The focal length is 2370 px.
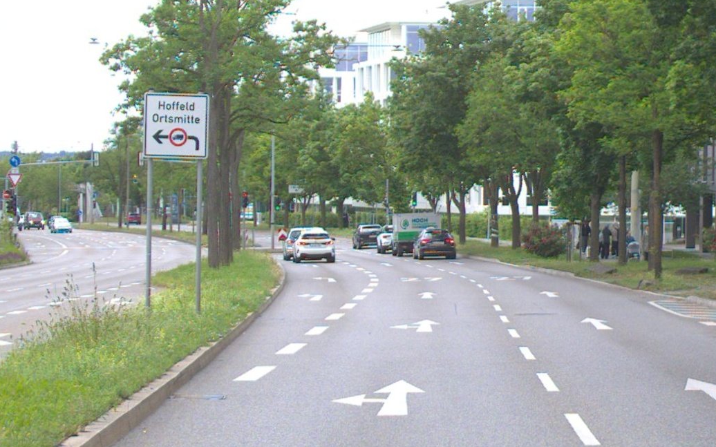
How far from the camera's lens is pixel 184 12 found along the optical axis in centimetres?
7169

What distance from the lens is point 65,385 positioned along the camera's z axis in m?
20.8

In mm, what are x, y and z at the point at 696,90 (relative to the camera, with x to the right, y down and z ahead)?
(7676, -3004, 53498)

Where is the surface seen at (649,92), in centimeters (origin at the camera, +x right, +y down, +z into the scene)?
(747, -335, 6050)

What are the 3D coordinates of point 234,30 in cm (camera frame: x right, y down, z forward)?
(-368, -571, 7084)

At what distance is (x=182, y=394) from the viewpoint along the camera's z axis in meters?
22.0

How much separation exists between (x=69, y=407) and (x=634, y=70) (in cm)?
4429

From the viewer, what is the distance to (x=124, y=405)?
17.6 meters

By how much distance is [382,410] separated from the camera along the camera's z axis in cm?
2135

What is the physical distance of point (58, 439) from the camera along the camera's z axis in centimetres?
1531

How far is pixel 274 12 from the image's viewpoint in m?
71.1

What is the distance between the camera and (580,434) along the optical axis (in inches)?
723

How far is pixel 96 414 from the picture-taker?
17498mm
